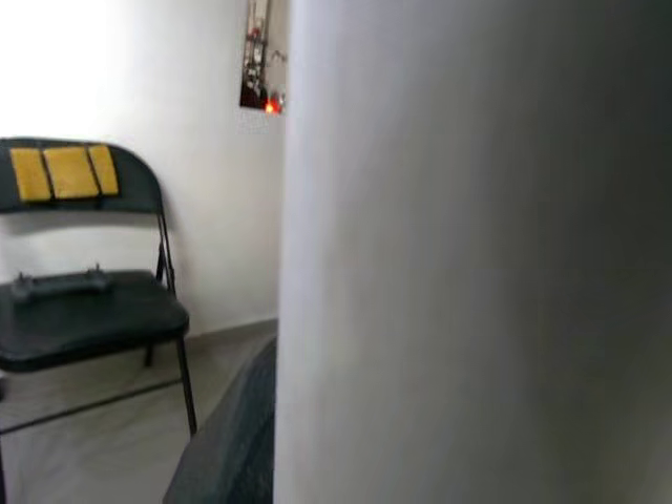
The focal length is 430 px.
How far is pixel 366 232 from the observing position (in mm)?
43

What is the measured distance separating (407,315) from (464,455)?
0.69 inches

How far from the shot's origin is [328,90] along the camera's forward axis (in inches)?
1.54

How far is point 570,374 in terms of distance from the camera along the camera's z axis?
45 millimetres

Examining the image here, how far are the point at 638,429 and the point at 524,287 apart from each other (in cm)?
2.1

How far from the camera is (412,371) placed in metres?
0.05

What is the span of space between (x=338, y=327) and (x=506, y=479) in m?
0.03

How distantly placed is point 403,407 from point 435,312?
11 mm

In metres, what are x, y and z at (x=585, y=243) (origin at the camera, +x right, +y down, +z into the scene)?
(0.025, -0.001, 0.043)

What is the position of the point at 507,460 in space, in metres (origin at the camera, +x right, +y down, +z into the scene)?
(0.019, 0.024, 0.048)

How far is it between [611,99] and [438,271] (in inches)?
0.86

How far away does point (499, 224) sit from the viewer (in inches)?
1.67

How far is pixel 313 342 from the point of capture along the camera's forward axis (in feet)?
0.16

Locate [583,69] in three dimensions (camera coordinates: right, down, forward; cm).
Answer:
(2.1, -1.6, 3.7)

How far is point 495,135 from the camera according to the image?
38 millimetres

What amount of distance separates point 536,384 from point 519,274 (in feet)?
0.04

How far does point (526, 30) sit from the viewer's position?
0.04 metres

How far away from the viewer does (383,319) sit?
0.150ft
